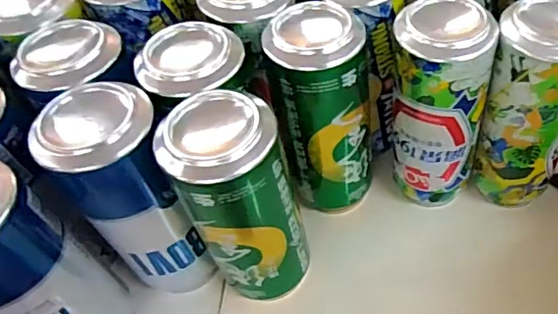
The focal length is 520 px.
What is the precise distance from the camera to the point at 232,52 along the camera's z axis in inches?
12.92

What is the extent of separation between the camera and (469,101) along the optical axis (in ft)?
1.033

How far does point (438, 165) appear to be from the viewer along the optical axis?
36.3 centimetres

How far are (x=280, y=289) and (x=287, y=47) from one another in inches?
6.54

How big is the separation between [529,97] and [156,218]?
0.816 feet

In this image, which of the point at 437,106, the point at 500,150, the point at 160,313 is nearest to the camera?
the point at 437,106

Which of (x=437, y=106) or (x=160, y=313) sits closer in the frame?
(x=437, y=106)

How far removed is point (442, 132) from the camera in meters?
0.336

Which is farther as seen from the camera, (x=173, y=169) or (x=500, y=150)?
(x=500, y=150)

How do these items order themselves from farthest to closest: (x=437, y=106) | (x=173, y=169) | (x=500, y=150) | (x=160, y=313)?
1. (x=160, y=313)
2. (x=500, y=150)
3. (x=437, y=106)
4. (x=173, y=169)

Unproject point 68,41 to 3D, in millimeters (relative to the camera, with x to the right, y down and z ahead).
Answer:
(-124, -70, 347)

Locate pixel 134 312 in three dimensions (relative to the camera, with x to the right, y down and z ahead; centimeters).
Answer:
(-10.2, 11.6, 40.4)

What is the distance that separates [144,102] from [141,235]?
0.090 metres

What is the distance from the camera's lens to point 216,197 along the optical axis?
0.910ft

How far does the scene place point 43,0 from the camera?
38.9 centimetres

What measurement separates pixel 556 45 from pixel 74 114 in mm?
275

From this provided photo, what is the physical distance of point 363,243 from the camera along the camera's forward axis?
1.345 feet

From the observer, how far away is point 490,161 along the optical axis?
1.202 feet

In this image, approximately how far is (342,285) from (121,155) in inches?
7.44

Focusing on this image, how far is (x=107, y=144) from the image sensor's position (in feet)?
0.984

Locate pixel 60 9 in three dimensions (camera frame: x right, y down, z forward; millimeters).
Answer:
(-145, -101, 395)

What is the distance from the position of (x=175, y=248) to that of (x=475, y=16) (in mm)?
244
